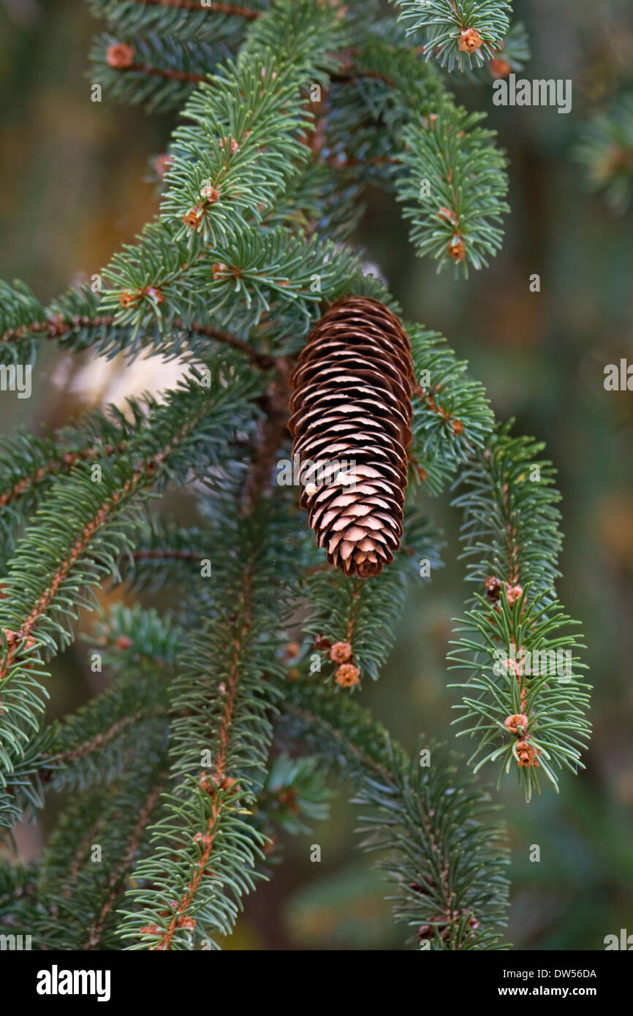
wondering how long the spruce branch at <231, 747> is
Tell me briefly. 0.175 m, roughly.
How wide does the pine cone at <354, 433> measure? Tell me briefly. Just about 0.043 m.
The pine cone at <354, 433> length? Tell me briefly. Around 0.100 m long.
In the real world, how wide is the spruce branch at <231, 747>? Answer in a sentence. I'd estimate 0.037 m.
